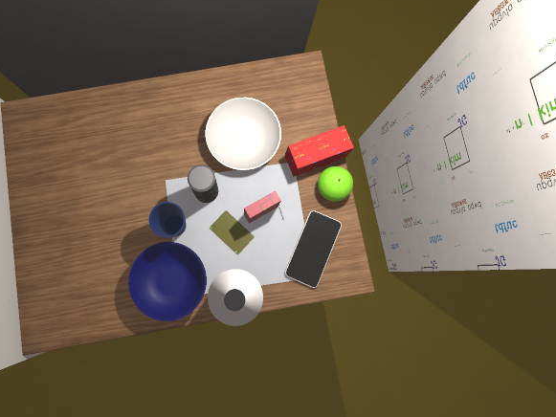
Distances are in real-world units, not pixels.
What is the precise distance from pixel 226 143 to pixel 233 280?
0.397m

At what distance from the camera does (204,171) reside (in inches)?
31.36

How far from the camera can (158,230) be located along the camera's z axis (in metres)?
0.839

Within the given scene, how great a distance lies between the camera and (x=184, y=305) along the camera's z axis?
34.12 inches

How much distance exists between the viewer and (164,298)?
0.878 meters

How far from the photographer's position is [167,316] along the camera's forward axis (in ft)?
2.773

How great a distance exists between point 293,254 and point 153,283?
11.89 inches

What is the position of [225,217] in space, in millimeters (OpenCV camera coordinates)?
(-116, 19, 920)

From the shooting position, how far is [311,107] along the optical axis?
978 mm

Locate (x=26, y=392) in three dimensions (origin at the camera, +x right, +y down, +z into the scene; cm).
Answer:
(-100.3, 73.4, 162.1)

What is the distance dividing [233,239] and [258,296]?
272 mm

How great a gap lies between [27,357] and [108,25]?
73.4cm

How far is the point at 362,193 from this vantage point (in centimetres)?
186.8

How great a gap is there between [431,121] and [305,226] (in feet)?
1.895

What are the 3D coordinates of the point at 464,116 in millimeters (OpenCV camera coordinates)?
(456, -228, 1093)

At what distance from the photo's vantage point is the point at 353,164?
1.885 m

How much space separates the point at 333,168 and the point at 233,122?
9.69 inches

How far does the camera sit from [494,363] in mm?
1807
